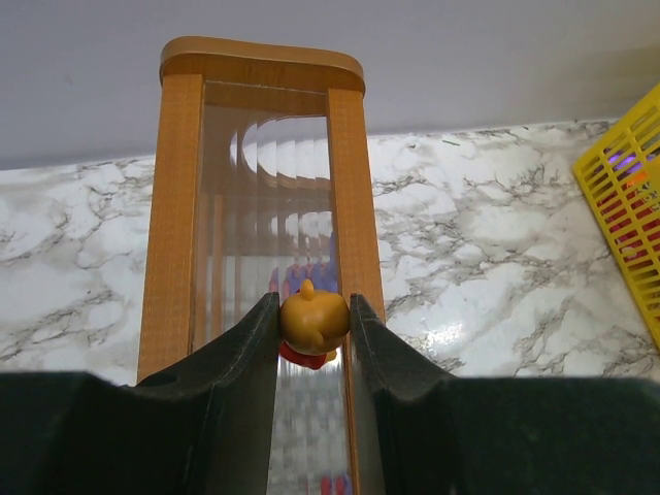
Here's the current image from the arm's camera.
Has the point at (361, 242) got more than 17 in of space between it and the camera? no
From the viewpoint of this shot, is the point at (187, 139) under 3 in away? no
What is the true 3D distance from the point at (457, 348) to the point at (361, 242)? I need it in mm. 359 mm
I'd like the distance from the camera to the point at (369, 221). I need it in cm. 20.0 cm
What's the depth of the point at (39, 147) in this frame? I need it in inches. 17.6 in
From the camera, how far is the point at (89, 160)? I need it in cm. 48.3 cm
